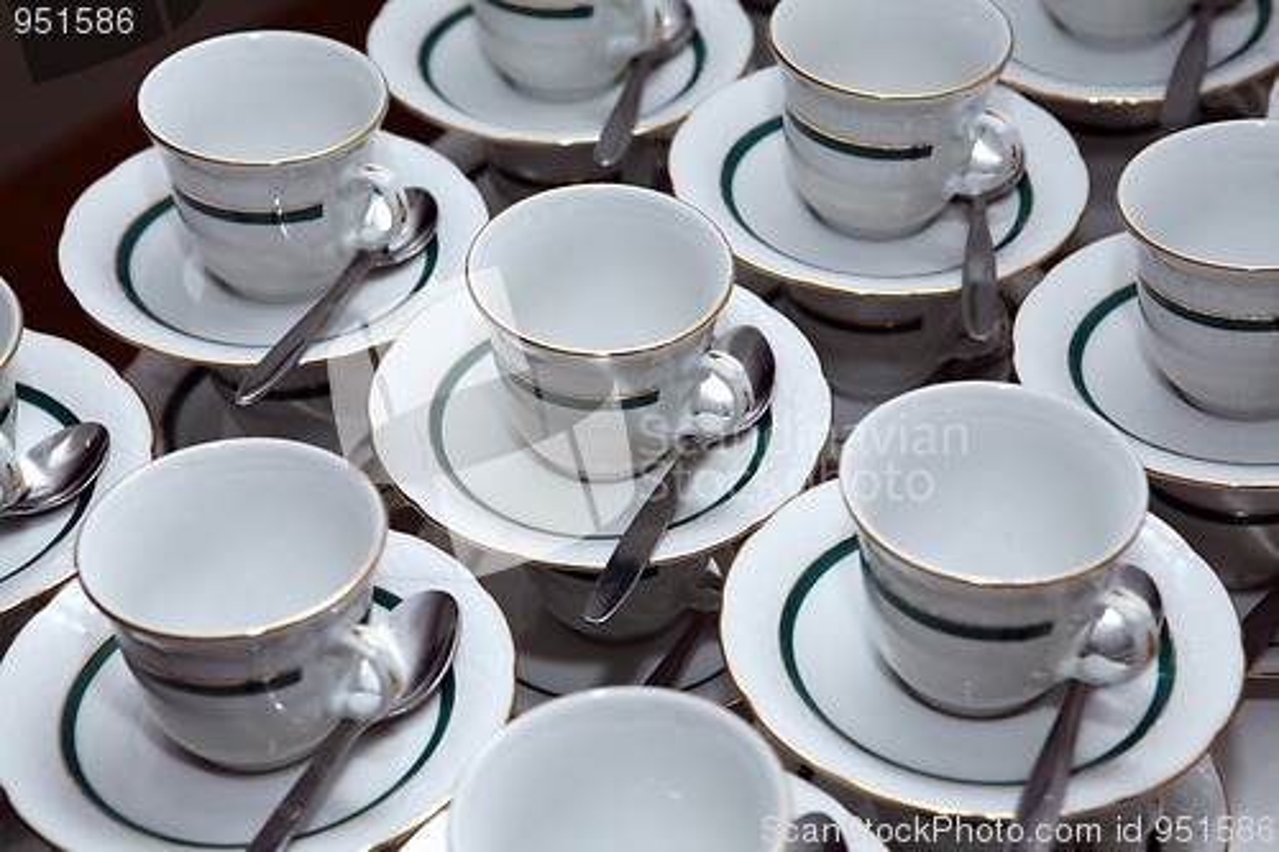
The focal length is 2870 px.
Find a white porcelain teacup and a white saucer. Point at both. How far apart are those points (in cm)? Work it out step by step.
White porcelain teacup: pixel (244, 594), depth ≈ 82.9 cm
White saucer: pixel (942, 750), depth ≈ 78.3 cm
Gap across the image ≈ 20.1 cm
Depth gap = 82.9 - 78.3 = 4.6 cm
Straight-line distance = √(gap across the image² + depth gap²) = √(20.1² + 4.6²) = 20.6 cm
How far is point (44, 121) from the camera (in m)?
1.10
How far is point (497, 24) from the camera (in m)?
1.01
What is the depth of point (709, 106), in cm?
99.6
